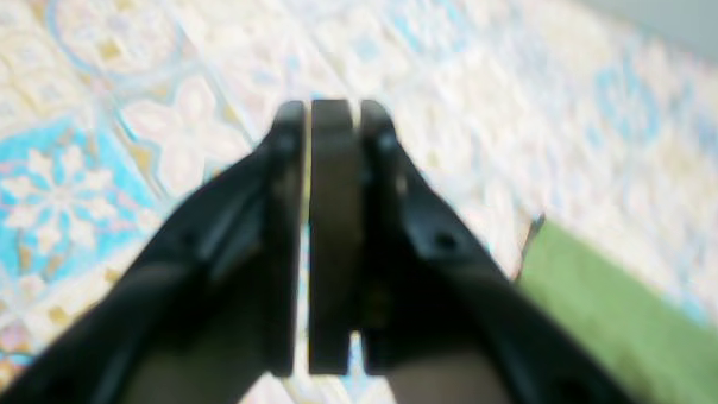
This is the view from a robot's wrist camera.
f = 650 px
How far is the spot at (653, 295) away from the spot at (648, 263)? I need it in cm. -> 3.7 centimeters
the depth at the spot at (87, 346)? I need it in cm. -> 6.7 centimeters
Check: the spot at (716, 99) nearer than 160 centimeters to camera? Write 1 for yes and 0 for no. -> 1
